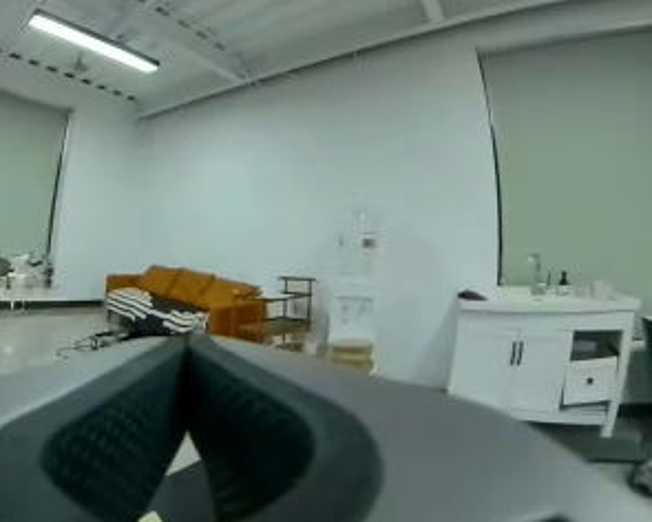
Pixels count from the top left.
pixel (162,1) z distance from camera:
187.1 centimeters
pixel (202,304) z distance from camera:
317.1 centimeters
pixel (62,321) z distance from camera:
285.4 centimeters
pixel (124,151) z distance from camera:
388.5 centimeters
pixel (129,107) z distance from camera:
381.7 centimeters
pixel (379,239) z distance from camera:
256.5 centimeters
